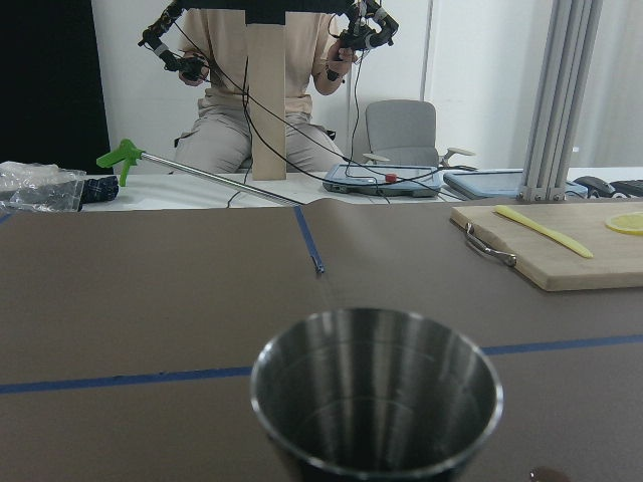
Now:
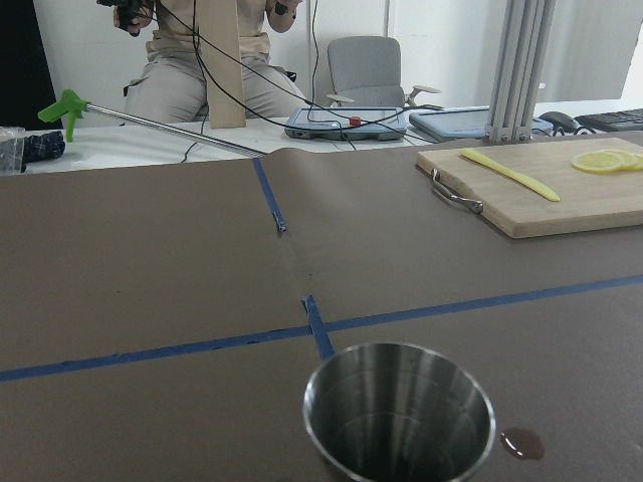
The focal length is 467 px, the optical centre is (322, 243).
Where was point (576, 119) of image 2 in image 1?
[611, 185]
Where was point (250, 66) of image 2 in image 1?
[293, 124]
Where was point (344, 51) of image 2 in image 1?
[381, 114]
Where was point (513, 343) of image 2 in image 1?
[545, 389]
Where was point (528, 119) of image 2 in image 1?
[562, 181]
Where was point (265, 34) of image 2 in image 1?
[308, 96]
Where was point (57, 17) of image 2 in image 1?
[119, 75]
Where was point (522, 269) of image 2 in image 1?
[555, 320]
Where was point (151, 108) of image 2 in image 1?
[198, 159]
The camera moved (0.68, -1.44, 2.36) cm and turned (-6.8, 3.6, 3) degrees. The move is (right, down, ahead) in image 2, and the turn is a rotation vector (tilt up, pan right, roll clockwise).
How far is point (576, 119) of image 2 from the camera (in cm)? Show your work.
In image 1: (611, 185)
Lens distortion: small
With the camera's turn undone = (611, 185) rotated by (6.8, -3.6, -3) degrees = (573, 117)
Disparity in x = 573 − 576 = -3 px, too small to triangulate
Depth ≈ 129.0 cm
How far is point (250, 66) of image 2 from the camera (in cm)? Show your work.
In image 1: (293, 124)
Lens distortion: small
With the camera's turn undone = (293, 124) rotated by (6.8, -3.6, -3) degrees = (254, 64)
Disparity in x = 254 − 250 = 4 px, too small to triangulate
Depth ≈ 154.4 cm
